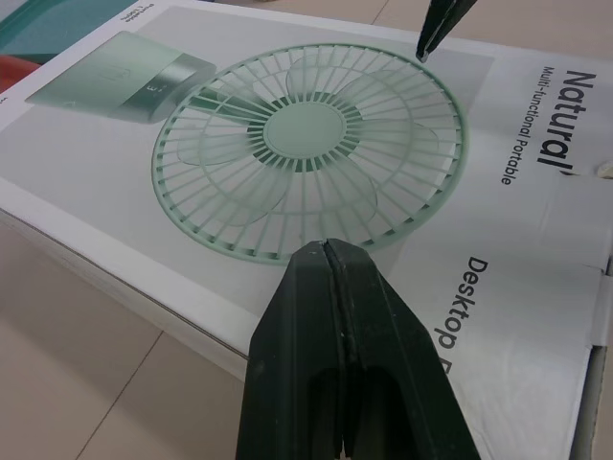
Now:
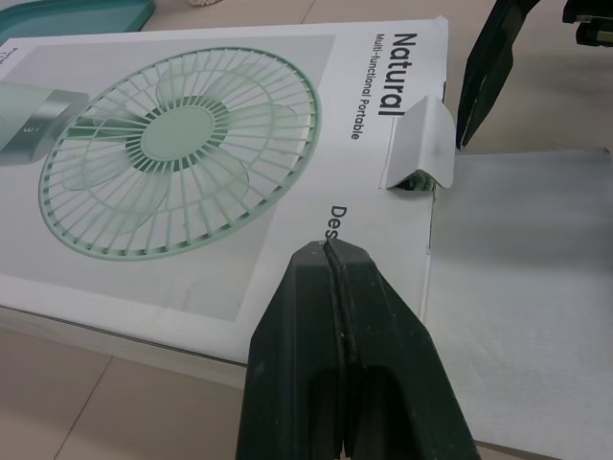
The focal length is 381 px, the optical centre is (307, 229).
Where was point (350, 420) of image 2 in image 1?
on the gripper
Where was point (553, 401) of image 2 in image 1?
out of view
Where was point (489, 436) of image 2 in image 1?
out of view
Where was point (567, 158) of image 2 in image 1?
out of view
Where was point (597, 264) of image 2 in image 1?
out of view
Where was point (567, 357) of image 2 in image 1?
out of view
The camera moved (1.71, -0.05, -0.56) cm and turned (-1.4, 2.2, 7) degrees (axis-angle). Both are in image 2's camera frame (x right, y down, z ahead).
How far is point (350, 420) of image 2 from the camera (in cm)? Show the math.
In image 1: it moves with the camera, so can't triangulate
Depth ≈ 6.4 cm
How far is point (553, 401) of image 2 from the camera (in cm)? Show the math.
In image 1: out of view, so can't triangulate
Depth ≈ 14.6 cm
